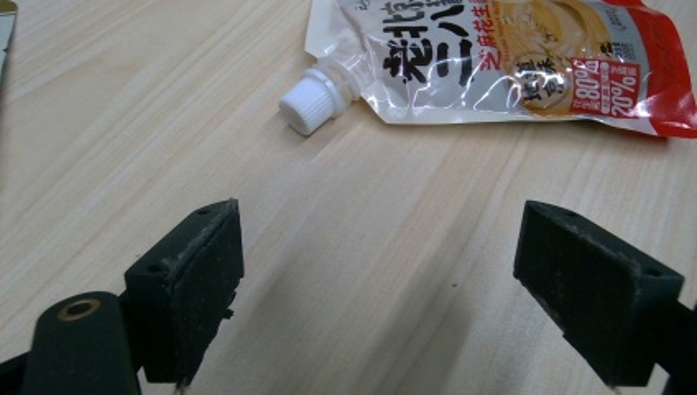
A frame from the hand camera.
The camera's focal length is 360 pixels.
Looking through the camera, the surface at (58, 101) is about 14.6 cm away.
The z-distance from the camera to the surface at (180, 28) is 16.7 cm.
From the camera's viewpoint, the farther of the surface at (349, 206) and the surface at (636, 252) is the surface at (349, 206).
From where the picture was taken, the surface at (339, 269) is about 12.2 cm away.
